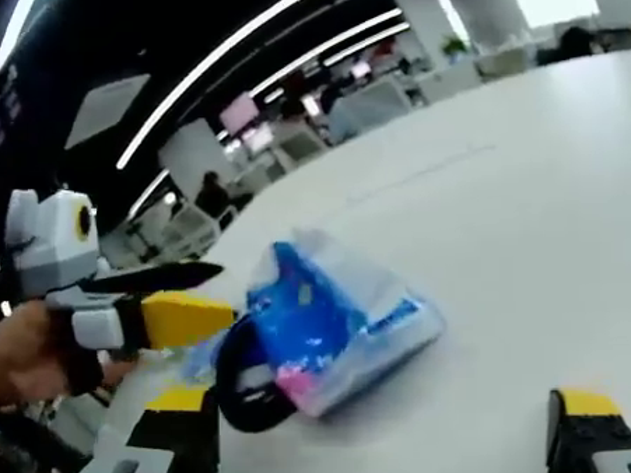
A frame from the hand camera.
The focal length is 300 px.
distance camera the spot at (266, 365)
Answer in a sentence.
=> Seen from the camera, the spot at (266, 365) lies at a depth of 23.2 centimetres.
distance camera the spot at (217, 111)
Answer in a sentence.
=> Seen from the camera, the spot at (217, 111) lies at a depth of 535.8 centimetres.
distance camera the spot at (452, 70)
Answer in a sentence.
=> Seen from the camera, the spot at (452, 70) lies at a depth of 241.6 centimetres.
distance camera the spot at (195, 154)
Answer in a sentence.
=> Seen from the camera, the spot at (195, 154) lies at a depth of 539.2 centimetres.
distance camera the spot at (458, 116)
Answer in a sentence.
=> Seen from the camera, the spot at (458, 116) lies at a depth of 55.2 centimetres.
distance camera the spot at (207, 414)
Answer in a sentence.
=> Seen from the camera, the spot at (207, 414) lies at a depth of 8.0 centimetres.
